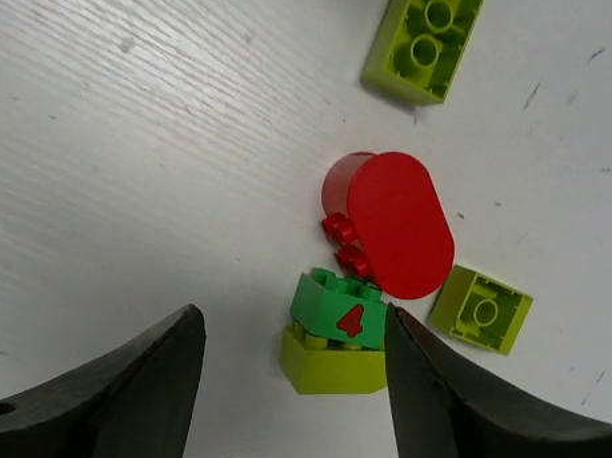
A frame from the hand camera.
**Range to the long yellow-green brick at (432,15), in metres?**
0.221m

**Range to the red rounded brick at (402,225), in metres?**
0.211m

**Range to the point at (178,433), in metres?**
0.120m

